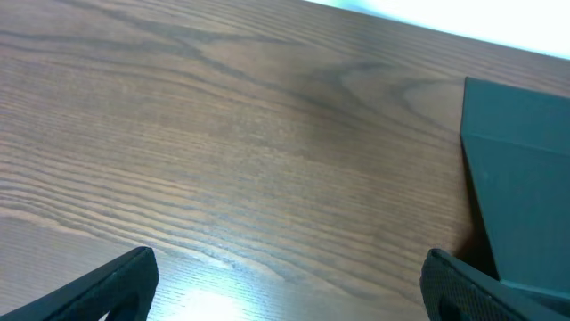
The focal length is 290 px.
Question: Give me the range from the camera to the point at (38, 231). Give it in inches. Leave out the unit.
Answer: 12.9

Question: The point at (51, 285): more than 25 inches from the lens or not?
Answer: no

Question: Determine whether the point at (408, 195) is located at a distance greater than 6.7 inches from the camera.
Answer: yes

